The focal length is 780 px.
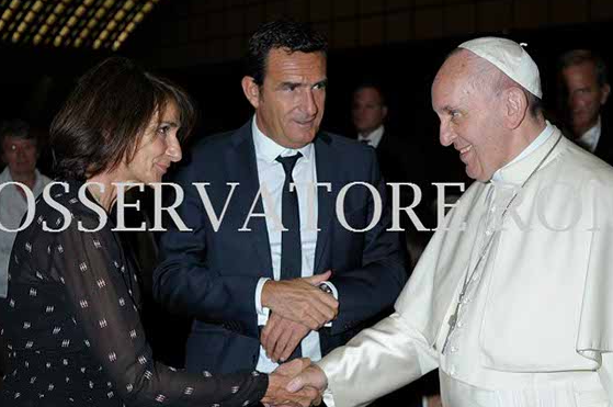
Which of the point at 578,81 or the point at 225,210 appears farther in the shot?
the point at 578,81

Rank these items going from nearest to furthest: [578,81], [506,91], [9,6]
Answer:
[506,91] → [578,81] → [9,6]

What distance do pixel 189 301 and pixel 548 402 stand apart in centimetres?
112

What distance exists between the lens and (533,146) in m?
2.22

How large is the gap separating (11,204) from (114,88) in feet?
10.2

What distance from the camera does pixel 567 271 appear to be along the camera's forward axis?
6.63ft

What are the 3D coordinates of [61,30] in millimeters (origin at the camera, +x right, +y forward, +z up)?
(-5992, 19390, 4248)

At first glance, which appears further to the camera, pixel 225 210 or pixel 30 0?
pixel 30 0

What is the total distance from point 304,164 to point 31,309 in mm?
1065

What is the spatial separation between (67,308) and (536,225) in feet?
4.11

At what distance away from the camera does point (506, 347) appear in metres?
2.02

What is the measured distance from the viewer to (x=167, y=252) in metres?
2.59

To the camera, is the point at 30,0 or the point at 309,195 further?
the point at 30,0

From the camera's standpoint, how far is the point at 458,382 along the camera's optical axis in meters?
2.16

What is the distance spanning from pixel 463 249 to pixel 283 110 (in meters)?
0.75

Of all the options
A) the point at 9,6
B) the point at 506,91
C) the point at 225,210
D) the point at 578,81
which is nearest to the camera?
the point at 506,91

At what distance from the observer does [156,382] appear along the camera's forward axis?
6.61 ft

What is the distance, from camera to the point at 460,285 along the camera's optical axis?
7.68 feet

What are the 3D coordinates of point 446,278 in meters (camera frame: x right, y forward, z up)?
(0.43, 2.39, -0.23)

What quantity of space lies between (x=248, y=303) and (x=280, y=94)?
2.30 feet

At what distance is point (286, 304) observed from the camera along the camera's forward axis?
240 centimetres

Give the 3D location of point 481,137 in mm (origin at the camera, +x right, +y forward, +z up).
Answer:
(496, 2206, 186)

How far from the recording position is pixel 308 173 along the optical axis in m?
2.68
